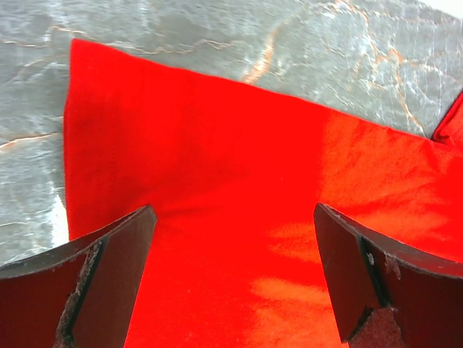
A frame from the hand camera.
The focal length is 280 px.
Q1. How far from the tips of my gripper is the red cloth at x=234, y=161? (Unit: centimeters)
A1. roughly 3.0 cm

